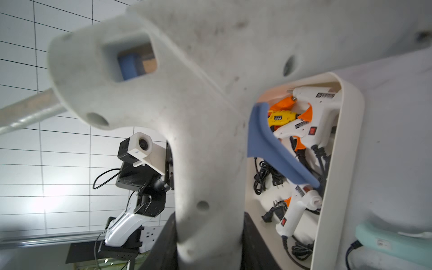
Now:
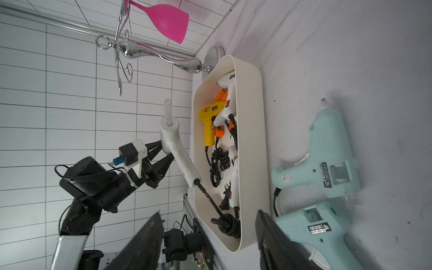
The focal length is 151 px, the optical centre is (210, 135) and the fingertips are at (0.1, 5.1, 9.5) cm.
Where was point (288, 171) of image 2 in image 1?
[389, 239]
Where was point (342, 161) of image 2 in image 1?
out of view
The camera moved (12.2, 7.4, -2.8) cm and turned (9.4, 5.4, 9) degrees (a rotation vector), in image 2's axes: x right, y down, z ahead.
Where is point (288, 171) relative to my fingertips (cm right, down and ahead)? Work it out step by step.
In image 1: (389, 239)
Lens distortion: small
Without the rotation = (389, 239) rotated by (-9.4, -5.4, -9) degrees = (391, 235)
Shift in x = 391 - 288 = 103 px
Pixels from centre = 391 - 210 = 181 px
Depth = (focal length * move right - pixels from centre * move ahead) / shift = (151 * 12.2 - 181 * (-2.8)) / 103 = (1842.2 - (-506.8)) / 103 = 2349 / 103 = 22.8 cm
Right of the camera: about 11.8 cm
Down from the camera: about 5.2 cm
From the fingertips = (right, down, depth) - fingertips = (11.8, 5.2, 22.8) - (0.1, 5.1, 9.5) = (11.7, 0.1, 13.3) cm
Between the fingers? no
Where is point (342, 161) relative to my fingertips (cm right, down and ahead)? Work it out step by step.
In image 1: out of view, so can't triangulate
Depth: about 17.9 cm
Right of the camera = (x - centre x) * depth / focal length = (342 - 210) * 17.9 / 151 = 15.6 cm
Down from the camera = (y - centre y) * depth / focal length = (161 - 135) * 17.9 / 151 = 3.1 cm
From the fingertips = (right, down, depth) - fingertips = (15.6, 3.1, 17.9) - (0.1, 5.1, 9.5) = (15.5, -2.0, 8.4) cm
Between the fingers? no
